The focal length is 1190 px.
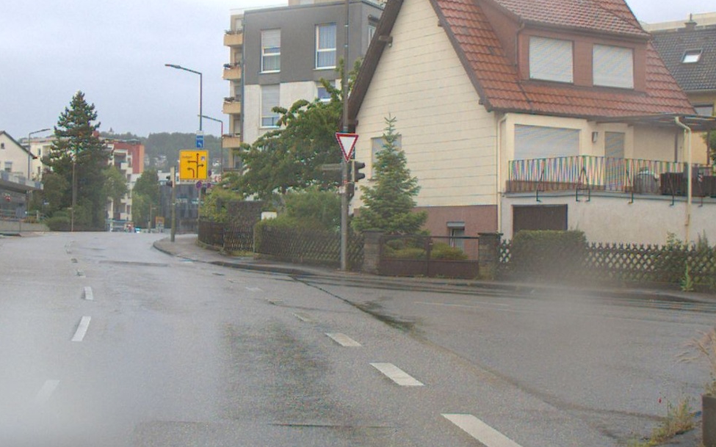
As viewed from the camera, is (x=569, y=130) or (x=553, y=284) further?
(x=569, y=130)

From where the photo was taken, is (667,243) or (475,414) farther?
(667,243)

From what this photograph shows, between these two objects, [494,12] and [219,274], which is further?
[494,12]

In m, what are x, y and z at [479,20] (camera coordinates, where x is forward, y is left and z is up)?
(35.14, -3.57, 5.69)

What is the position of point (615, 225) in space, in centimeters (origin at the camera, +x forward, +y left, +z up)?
(3105, -662, -5)

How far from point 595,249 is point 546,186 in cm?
624

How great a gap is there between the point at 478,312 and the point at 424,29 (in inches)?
722

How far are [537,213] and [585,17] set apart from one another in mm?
7465

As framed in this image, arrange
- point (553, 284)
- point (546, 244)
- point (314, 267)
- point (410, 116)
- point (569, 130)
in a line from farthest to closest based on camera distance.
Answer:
point (410, 116)
point (569, 130)
point (314, 267)
point (546, 244)
point (553, 284)

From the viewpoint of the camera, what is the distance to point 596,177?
114ft

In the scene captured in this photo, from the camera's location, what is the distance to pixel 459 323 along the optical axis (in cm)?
1710

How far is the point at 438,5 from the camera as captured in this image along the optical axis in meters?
34.8

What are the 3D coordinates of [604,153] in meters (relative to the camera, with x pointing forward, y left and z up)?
(34.97, -7.11, 1.93)

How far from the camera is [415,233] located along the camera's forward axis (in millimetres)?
33474

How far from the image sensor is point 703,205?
107 ft

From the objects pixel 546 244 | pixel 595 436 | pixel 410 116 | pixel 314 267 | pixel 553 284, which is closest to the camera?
pixel 595 436

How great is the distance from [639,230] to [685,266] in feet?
13.0

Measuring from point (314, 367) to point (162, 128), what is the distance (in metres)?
51.0

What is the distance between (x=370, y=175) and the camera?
126 ft

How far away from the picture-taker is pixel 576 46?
3536cm

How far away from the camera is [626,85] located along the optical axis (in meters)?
36.5

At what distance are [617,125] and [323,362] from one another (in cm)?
2469

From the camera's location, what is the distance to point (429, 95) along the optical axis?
117ft
